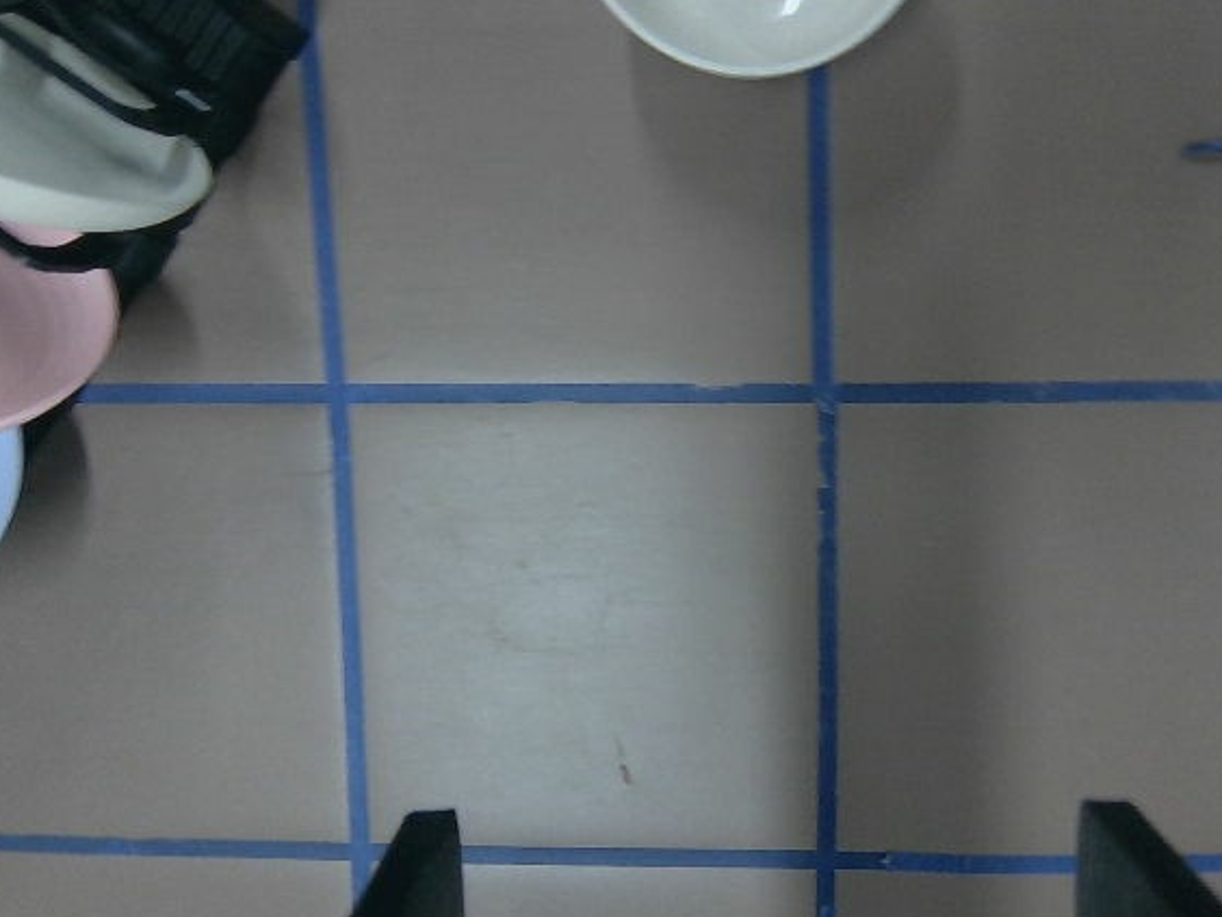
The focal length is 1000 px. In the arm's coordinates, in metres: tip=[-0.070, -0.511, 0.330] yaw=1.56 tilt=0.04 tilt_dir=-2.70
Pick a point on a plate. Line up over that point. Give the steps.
Plate: pixel (733, 7)
Where the gripper would land: (728, 532)
Offset right in the picture: about 0.007 m
Offset up in the picture: about 0.242 m
Picture right, in the arm's axes = (cos(yaw), sin(yaw)) = (cos(1.56), sin(1.56)) = (0.011, 1.000)
Picture up, in the arm's axes = (-sin(yaw), cos(yaw)) = (-1.000, 0.011)
Move = offset right * picture right + offset up * picture up = 0.007 * (0.011, 1.000) + 0.242 * (-1.000, 0.011) = (-0.242, 0.010) m
Goal = tip + move = (-0.070, -0.511) + (-0.242, 0.010) = (-0.312, -0.501) m
Length of the move = sqrt((-0.242)^2 + 0.010^2) = 0.242 m
Lined up before the move (within 0.02 m)? 0.242 >= 0.02, so no
